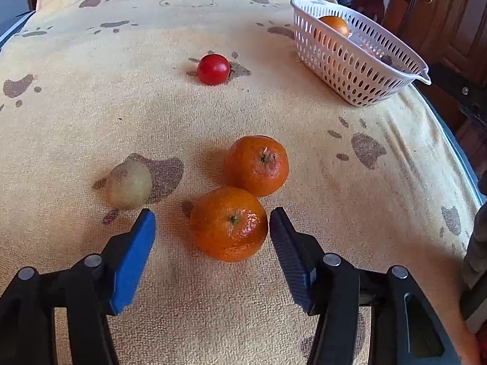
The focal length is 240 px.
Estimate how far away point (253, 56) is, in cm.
26.9
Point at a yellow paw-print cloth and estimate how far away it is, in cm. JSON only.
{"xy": [56, 134], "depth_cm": 16.8}
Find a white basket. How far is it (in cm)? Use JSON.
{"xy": [353, 67], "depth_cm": 19.1}
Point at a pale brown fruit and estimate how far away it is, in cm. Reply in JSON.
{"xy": [128, 184], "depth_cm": 12.7}
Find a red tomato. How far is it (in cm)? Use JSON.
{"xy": [214, 69], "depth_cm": 21.1}
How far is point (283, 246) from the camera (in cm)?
9.4
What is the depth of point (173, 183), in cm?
15.6
